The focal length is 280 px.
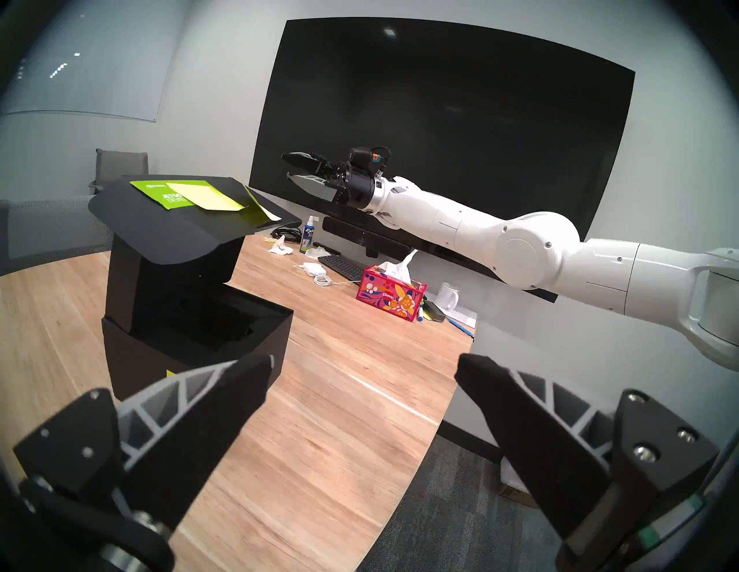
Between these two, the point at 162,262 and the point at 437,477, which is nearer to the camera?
the point at 162,262

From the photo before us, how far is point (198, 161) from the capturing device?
1914 mm

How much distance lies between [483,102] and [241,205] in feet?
3.498

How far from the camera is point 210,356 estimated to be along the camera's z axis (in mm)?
355

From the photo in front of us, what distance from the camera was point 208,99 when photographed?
175.8cm

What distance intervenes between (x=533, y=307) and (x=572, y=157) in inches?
24.86

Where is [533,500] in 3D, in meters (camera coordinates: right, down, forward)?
(0.808, 1.058, 1.150)

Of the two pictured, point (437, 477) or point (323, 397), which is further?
point (437, 477)

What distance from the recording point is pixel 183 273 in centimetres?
47.5

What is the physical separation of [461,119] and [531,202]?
42.4 cm

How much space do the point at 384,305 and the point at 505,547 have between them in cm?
117.9

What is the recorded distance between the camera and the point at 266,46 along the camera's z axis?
58.31 inches

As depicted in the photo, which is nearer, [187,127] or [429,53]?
[429,53]

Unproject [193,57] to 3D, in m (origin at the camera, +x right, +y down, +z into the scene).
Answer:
(-1.339, -1.746, 1.765)

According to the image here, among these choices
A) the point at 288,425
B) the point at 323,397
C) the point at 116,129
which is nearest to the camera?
the point at 288,425

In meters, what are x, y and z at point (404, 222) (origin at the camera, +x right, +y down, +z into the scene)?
(0.075, -0.123, 0.556)

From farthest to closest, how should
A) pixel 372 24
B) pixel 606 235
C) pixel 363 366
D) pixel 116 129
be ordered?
pixel 116 129 > pixel 372 24 > pixel 606 235 > pixel 363 366

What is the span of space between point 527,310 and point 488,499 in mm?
931

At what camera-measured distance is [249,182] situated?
5.458ft

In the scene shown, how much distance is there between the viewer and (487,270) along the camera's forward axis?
113.0 centimetres

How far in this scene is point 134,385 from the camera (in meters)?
0.358

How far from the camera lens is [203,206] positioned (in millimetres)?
307

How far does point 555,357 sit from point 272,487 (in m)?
1.300
